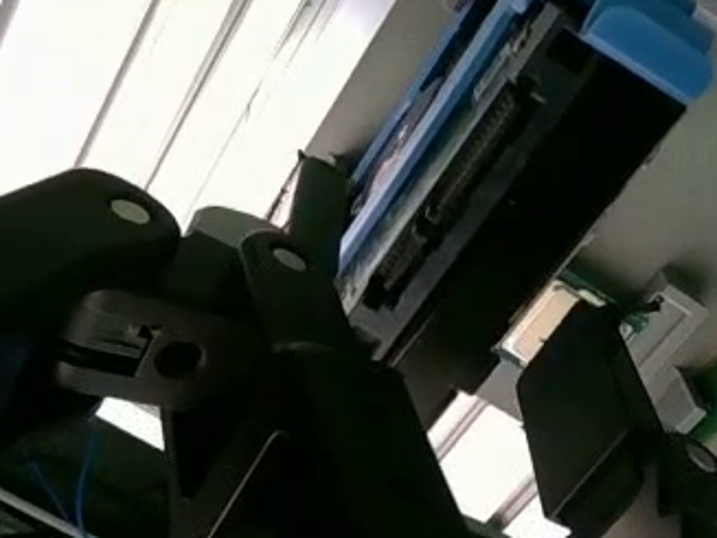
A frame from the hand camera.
Input: What's the depth of the surface at (437, 495) in this frame (millimeters)?
Output: The range from the camera to the surface at (437, 495) is 80 mm.
Input: Estimate how far the surface at (437, 495) lies from the surface at (3, 317) in the physical scene. Report lengths in millimeters.
Output: A string stretched from the surface at (3, 317) to the surface at (437, 495) would measure 45 mm.
Input: How far does the surface at (415, 58) lie from the point of view of this shot (millimeters)?
Output: The camera's distance to the surface at (415, 58) comes out to 263 mm.
